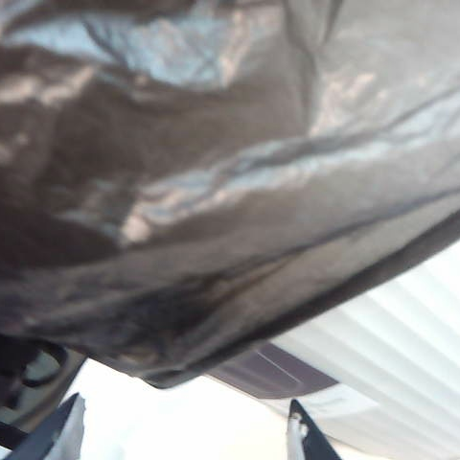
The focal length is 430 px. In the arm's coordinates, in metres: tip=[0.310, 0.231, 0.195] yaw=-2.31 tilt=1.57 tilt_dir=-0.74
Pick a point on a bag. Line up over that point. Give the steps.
Bag: pixel (181, 172)
Going straight down, the gripper lands at: (184, 398)
Error right in the picture ≈ 0.042 m
Error up in the picture ≈ 0.000 m
Picture right, in the arm's axes = (cos(yaw), sin(yaw)) = (cos(-2.31), sin(-2.31)) = (-0.674, -0.739)
Picture up, in the arm's axes = (-sin(yaw), cos(yaw)) = (0.739, -0.674)
Move = error right × picture right + error up × picture up = 0.042 × (-0.674, -0.739) + 0.000 × (0.739, -0.674) = (-0.028, -0.031) m
New position = tip + move = (0.310, 0.231) + (-0.028, -0.031) = (0.282, 0.200) m
Length of the move = √((-0.028)² + (-0.031)²) = 0.042 m
Lined up to begin with (within 0.02 m)? 0.042 ≥ 0.02, so no
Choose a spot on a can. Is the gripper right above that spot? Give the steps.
Can: pixel (430, 355)
Going straight down, the gripper lands at: (184, 398)
Error right in the picture ≈ 0.027 m
Error up in the picture ≈ 0.046 m
Picture right, in the arm's axes = (cos(yaw), sin(yaw)) = (cos(-2.31), sin(-2.31)) = (-0.674, -0.739)
Picture up, in the arm's axes = (-sin(yaw), cos(yaw)) = (0.739, -0.674)
Move = error right × picture right + error up × picture up = 0.027 × (-0.674, -0.739) + 0.046 × (0.739, -0.674) = (0.016, -0.051) m
New position = tip + move = (0.310, 0.231) + (0.016, -0.051) = (0.326, 0.180) m
Length of the move = √(0.016² + (-0.051)²) = 0.053 m
Lined up (within 0.02 m)? 0.053 ≥ 0.02, so no
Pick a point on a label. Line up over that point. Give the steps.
Label: pixel (273, 369)
Going straight down, the gripper lands at: (184, 398)
Error right in the picture ≈ -0.012 m, ignoring height (the point only appears right of the landing spot because of the viewpoint)
Error up in the picture ≈ 0.043 m
Picture right, in the arm's axes = (cos(yaw), sin(yaw)) = (cos(-2.31), sin(-2.31)) = (-0.674, -0.739)
Picture up, in the arm's axes = (-sin(yaw), cos(yaw)) = (0.739, -0.674)
Move = error right × picture right + error up × picture up = -0.012 × (-0.674, -0.739) + 0.043 × (0.739, -0.674) = (0.040, -0.020) m
New position = tip + move = (0.310, 0.231) + (0.040, -0.020) = (0.350, 0.211) m
Length of the move = √(0.040² + (-0.020)²) = 0.045 m
Lined up to begin with (within 0.02 m)? 0.045 ≥ 0.02, so no
